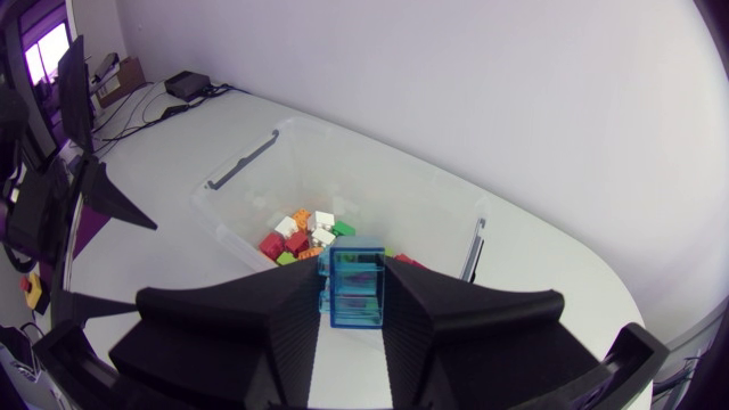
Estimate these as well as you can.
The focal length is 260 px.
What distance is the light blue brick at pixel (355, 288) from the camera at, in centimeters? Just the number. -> 8.9
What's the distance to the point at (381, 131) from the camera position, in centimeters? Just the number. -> 59.7
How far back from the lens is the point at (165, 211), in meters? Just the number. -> 0.436
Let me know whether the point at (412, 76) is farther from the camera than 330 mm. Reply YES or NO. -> YES
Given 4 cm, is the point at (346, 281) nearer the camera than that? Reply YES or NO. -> NO
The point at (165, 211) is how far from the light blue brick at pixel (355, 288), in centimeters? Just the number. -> 52.4
